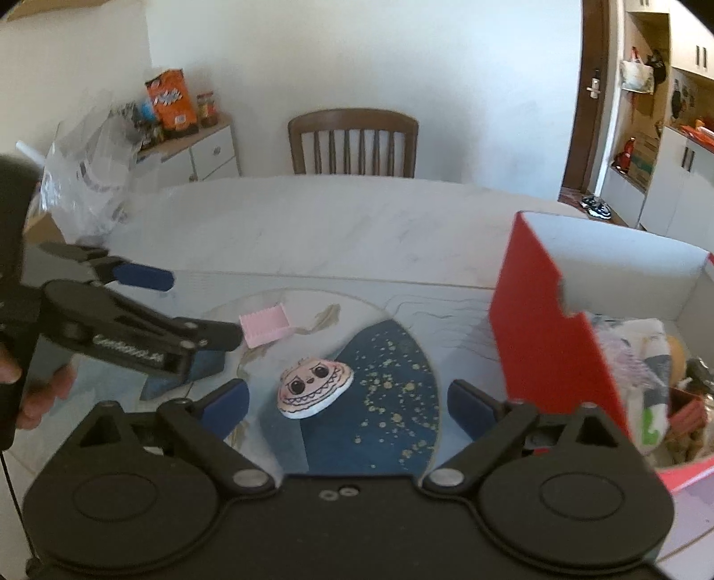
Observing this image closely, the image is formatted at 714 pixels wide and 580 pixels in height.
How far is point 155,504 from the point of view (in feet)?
0.140

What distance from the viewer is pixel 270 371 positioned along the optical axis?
0.859ft

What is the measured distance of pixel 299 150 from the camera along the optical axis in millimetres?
1091

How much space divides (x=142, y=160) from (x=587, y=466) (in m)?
0.822

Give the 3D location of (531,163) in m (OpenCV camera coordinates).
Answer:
(0.680, -0.530, 1.038)

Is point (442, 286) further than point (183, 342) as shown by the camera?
Yes

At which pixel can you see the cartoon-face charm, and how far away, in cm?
(313, 386), 21.1 cm

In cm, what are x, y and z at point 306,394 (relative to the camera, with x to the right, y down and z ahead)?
(-2.9, 5.8, 20.9)

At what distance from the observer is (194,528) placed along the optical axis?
0.130 ft

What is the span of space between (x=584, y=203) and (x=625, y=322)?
9.103 ft

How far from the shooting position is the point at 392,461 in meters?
0.202

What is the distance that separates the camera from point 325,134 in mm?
1092

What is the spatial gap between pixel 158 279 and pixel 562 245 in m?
0.334

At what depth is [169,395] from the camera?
0.793 ft

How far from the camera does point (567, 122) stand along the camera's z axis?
88.9 cm

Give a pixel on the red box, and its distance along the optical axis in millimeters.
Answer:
(549, 357), 172 millimeters

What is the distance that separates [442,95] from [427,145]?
201mm

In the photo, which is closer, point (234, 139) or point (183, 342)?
point (183, 342)

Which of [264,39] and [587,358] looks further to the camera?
[264,39]
